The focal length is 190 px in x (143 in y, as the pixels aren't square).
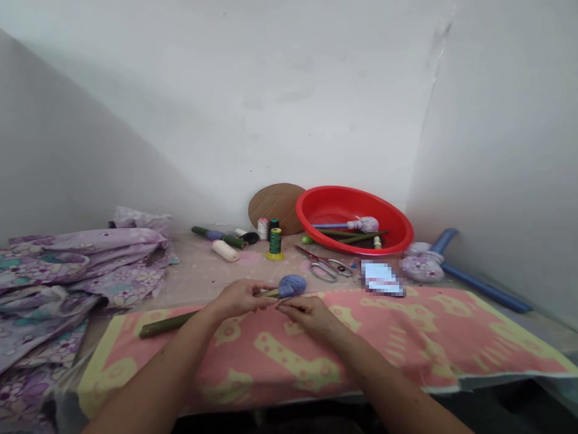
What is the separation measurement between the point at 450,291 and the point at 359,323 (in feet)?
0.913

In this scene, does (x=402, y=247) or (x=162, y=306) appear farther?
(x=402, y=247)

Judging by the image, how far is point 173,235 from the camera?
0.720m

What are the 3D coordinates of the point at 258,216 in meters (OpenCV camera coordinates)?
(-0.125, -0.006, 0.746)

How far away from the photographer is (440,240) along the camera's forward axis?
2.026 ft

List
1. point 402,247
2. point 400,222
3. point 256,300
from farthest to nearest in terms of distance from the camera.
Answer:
point 400,222
point 402,247
point 256,300

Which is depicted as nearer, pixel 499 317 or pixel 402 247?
pixel 499 317

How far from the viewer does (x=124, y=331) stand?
0.950ft

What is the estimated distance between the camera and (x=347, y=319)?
37.5cm

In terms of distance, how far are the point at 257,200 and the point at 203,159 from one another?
0.969 feet

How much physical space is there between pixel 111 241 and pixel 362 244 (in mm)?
746

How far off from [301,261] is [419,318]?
11.53 inches

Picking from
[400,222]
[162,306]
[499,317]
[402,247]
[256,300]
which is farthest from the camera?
[400,222]

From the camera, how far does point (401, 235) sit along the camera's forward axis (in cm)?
69.2

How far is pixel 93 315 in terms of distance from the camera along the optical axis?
0.324m

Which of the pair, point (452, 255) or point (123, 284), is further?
point (452, 255)

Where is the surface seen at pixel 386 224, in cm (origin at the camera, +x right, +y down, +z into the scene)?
(34.5, 3.3, 73.2)

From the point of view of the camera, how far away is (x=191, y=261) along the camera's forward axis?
0.547m

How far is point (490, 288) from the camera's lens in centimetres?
49.9

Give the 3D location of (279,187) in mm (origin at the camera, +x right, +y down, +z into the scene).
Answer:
(-43, -152, 725)

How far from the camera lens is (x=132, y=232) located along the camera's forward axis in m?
0.461

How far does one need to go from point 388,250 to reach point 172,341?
56.9 centimetres

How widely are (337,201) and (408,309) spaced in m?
0.441
